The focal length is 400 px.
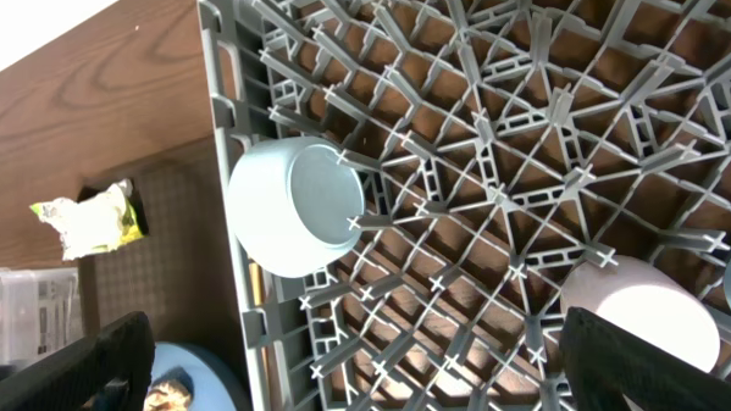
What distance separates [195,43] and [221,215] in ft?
0.722

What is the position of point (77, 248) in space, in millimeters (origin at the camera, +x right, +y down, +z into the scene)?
(-376, 56, 507)

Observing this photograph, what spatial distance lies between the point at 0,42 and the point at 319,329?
0.647m

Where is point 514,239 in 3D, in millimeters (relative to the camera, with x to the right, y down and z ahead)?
(125, 29, 336)

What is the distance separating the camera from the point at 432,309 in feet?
1.155

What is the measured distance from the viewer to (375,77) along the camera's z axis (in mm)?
377

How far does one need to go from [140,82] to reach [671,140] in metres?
0.584

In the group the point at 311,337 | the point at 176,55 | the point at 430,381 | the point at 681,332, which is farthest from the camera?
the point at 176,55

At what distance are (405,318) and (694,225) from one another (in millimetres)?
239

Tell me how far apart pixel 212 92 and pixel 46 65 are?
1.474 ft

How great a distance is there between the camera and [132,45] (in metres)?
0.526

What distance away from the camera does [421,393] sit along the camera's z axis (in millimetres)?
354

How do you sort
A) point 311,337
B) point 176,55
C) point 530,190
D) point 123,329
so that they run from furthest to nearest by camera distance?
point 176,55
point 311,337
point 530,190
point 123,329

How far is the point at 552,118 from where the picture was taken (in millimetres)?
304

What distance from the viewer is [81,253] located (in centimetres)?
50.7

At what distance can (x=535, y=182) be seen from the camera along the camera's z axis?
1.085 feet

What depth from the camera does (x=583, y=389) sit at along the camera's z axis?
0.085m

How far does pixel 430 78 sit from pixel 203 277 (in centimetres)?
33.6

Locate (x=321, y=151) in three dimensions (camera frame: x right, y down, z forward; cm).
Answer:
(-3.4, -4.2, 30.8)

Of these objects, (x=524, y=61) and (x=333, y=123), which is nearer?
(x=524, y=61)

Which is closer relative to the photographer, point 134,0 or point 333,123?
point 333,123

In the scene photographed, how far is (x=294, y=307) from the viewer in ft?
1.265

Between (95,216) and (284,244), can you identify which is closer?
(284,244)
